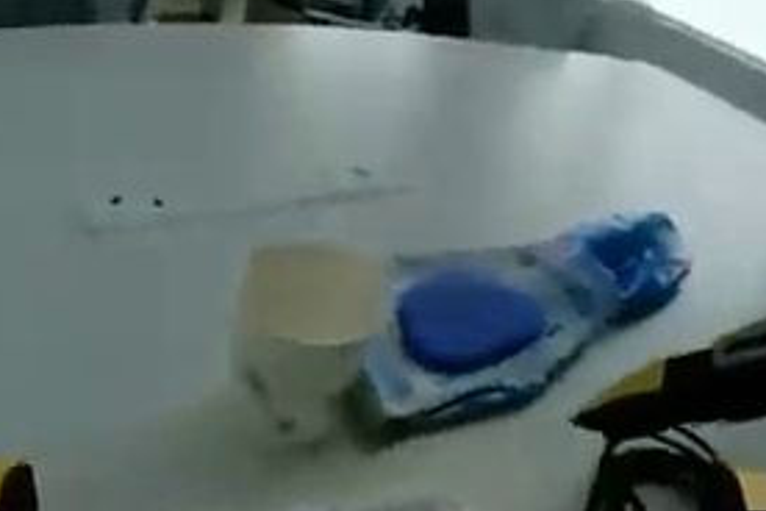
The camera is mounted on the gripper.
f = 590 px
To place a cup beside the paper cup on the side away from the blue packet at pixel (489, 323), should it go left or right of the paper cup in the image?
Left.
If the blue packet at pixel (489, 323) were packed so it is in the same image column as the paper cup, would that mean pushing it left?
Yes.
